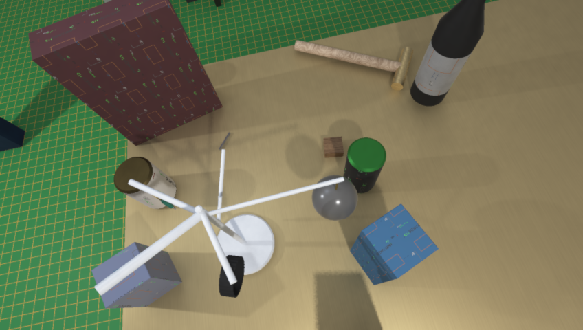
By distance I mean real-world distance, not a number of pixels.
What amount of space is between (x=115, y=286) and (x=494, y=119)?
0.790 m

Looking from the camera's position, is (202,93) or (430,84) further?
(202,93)

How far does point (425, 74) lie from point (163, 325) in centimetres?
69.7

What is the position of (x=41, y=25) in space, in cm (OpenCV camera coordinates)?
(-152.0, -85.1, 187.2)

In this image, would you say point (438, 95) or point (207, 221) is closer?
point (207, 221)

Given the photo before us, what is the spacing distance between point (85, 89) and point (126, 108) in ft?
0.274

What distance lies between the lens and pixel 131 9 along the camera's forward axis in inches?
19.12

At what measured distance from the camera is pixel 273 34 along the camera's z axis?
1673mm

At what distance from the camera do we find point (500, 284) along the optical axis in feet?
1.766

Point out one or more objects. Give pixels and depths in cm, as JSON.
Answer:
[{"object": "ball", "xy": [335, 199], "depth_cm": 41.7}, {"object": "box", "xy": [140, 280], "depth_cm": 47.8}, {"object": "block", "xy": [333, 147], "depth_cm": 65.2}, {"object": "can", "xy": [364, 163], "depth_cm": 52.1}]

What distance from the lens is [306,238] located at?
600 millimetres

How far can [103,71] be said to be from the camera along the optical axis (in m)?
0.529

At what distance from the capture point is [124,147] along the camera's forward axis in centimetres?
146.5

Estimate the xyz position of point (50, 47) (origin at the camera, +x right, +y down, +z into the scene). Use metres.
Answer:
(-0.367, -0.179, 0.468)

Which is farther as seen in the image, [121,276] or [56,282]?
[56,282]

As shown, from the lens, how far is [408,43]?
30.33 inches

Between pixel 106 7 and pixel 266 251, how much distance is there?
1.614ft

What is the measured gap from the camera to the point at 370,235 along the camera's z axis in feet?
1.330
